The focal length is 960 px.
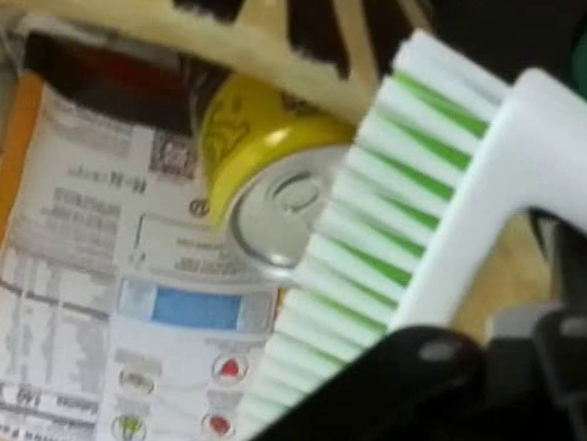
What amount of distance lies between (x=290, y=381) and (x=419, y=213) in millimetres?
43

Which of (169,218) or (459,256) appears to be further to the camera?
(169,218)

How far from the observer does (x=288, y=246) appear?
266mm

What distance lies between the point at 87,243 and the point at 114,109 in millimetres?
55

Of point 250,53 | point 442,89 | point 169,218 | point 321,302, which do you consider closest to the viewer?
point 442,89

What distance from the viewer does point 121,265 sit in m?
0.393

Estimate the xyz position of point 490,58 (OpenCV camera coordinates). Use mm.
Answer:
(88, -73, 422)

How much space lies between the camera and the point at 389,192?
0.162 metres

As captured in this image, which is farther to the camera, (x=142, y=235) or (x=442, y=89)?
(x=142, y=235)

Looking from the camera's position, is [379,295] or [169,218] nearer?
[379,295]

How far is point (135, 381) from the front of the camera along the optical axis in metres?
0.411

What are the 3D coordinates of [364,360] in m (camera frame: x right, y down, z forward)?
(0.009, 0.017, 0.120)

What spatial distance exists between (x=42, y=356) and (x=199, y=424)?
0.223 ft

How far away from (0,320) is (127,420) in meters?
0.064

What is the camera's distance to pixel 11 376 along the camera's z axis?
0.422m

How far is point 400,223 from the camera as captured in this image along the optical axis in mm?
163

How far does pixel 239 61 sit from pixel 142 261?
7.85 inches

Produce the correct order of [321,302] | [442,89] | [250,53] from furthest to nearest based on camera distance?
[250,53], [321,302], [442,89]

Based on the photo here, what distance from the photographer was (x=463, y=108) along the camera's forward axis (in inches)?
6.05

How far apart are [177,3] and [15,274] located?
232 mm

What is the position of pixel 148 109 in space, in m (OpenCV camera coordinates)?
(-0.052, -0.041, 0.371)

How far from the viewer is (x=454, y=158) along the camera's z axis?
15.7 cm

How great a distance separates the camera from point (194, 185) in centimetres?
37.7
